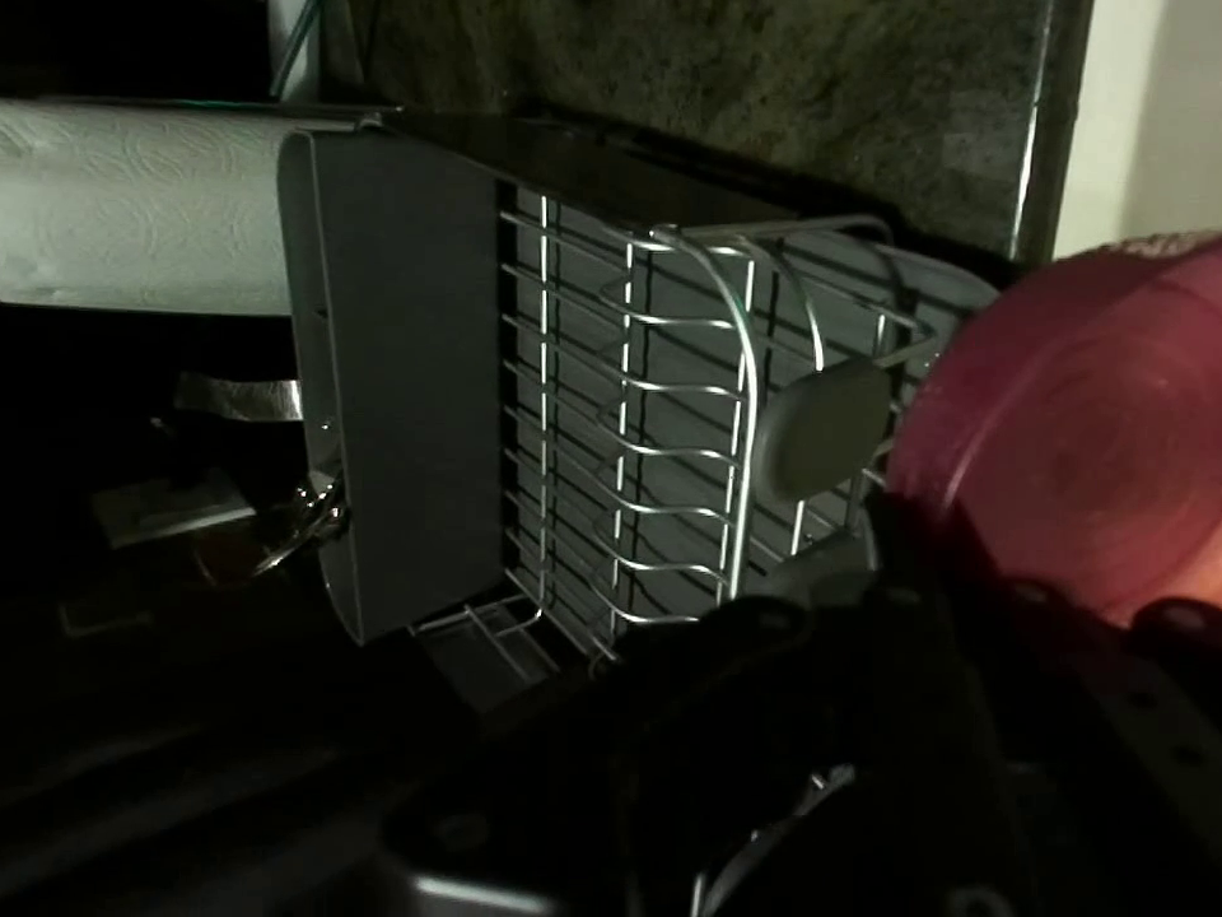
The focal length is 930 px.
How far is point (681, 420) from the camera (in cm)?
46.0
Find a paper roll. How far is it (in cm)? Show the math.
Pixel: (131, 210)
Edges: (140, 310), (150, 108)
Size in pixels = √((150 - 140)² + (310 - 108)²) = 202 px
Real size ≈ 13.2 cm
Depth = focal length × real size / size in pixels = 930 × 13.2 / 202 = 60.8 cm
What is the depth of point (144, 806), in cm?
45.5
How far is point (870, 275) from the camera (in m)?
0.362
